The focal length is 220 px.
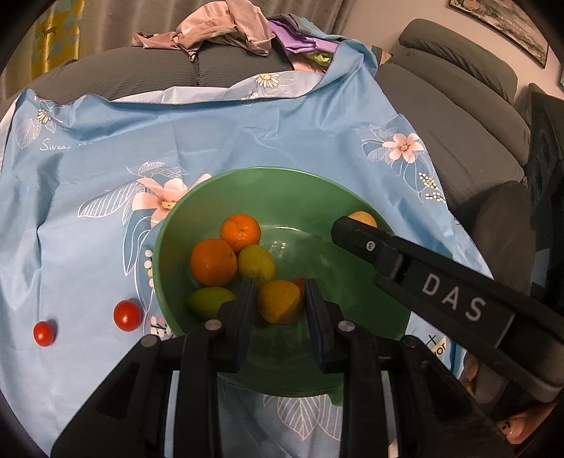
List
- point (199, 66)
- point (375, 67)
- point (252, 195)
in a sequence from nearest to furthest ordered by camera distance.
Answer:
point (252, 195) → point (199, 66) → point (375, 67)

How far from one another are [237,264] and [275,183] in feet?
0.305

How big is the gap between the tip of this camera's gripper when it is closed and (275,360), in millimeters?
82

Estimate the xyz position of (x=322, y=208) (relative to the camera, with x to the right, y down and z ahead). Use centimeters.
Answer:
(4.4, -2.5, 23.6)

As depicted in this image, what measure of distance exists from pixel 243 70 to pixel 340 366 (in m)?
0.587

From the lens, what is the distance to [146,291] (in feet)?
0.507

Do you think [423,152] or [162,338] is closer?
[162,338]

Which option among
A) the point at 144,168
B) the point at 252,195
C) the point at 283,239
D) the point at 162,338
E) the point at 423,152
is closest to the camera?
the point at 162,338

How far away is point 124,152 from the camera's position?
292mm

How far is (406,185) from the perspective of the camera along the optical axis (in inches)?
16.75

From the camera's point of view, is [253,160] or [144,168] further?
[253,160]

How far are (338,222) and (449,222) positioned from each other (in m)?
0.400

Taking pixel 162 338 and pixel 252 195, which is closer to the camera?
pixel 162 338

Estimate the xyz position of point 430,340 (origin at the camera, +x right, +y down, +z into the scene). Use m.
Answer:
(0.189, 0.140, 0.200)

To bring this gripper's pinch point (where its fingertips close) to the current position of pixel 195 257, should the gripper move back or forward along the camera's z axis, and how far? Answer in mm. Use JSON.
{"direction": "forward", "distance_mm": 43}

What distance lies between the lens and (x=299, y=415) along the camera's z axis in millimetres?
131

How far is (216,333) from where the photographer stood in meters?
0.072

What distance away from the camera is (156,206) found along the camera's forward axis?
21.4 cm

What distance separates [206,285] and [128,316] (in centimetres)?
7.8

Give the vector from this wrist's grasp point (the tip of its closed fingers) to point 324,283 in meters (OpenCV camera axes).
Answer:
(0.045, 0.022, 0.094)

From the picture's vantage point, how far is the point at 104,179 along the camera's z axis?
239 mm

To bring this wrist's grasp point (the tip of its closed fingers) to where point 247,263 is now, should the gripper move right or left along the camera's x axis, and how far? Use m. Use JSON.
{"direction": "left", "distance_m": 0.031}

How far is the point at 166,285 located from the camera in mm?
123

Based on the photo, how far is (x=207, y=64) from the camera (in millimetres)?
387

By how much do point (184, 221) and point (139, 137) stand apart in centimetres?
32.0

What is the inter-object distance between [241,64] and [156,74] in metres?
0.214

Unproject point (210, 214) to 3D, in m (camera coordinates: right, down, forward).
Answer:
(-0.069, -0.016, 0.198)
